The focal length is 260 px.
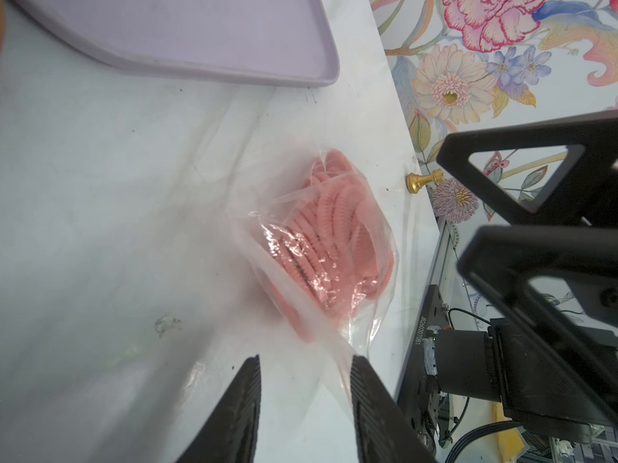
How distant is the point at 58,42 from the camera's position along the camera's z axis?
0.089 metres

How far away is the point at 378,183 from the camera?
29.7 cm

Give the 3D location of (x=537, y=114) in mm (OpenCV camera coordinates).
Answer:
(361, -174, 408)

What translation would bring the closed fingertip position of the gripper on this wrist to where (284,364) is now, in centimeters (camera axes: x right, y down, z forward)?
(-1.4, 2.1, 5.1)

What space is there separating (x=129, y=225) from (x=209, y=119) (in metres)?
0.065

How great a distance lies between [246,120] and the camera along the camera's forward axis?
0.153 meters

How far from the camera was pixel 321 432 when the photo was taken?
162mm

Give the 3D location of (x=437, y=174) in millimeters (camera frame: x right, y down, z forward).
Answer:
(177, -74, 357)

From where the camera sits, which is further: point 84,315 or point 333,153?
point 333,153

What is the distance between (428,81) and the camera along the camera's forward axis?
461mm

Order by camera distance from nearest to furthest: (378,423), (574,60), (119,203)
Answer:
(378,423) < (119,203) < (574,60)

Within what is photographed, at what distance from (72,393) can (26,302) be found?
0.029m

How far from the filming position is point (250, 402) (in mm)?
80

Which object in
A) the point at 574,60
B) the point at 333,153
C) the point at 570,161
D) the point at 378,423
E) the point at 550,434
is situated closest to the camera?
the point at 378,423

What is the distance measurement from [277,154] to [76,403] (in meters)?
0.141

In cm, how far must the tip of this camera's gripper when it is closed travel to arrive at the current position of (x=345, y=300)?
4.6

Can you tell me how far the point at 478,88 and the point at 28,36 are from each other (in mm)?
537

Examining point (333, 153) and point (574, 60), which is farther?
point (574, 60)

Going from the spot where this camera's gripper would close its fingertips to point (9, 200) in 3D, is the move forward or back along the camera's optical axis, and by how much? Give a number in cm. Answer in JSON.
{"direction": "back", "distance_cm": 2.1}

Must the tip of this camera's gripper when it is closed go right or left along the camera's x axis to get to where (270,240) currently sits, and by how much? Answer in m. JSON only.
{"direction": "left", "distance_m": 0.019}

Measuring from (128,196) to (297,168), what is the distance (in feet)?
0.354

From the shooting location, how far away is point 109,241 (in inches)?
3.65

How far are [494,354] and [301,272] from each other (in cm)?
24.3

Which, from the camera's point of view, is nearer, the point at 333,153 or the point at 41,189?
the point at 41,189

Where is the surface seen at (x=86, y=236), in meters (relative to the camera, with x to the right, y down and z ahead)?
(-0.075, 0.001, 0.088)

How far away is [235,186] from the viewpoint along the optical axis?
140mm

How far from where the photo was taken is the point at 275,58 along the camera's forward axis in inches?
6.99
